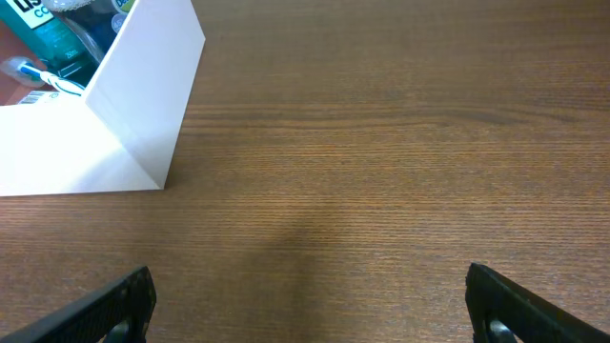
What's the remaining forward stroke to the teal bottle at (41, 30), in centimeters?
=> approx. 19.4 cm
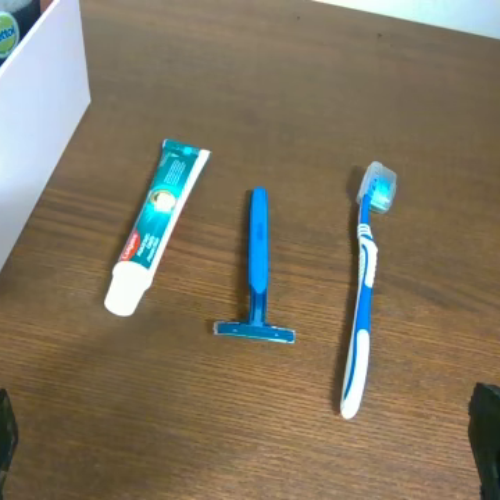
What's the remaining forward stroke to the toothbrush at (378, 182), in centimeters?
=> approx. 24.0 cm
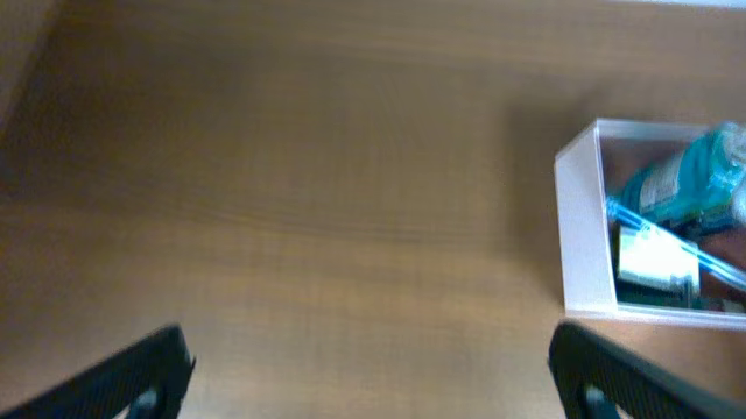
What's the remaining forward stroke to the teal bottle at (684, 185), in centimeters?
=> approx. 26.7 cm
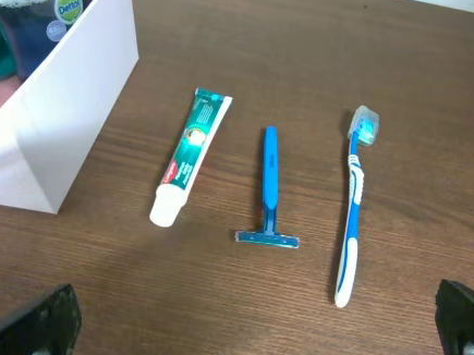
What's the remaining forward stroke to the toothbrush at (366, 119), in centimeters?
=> approx. 24.6 cm
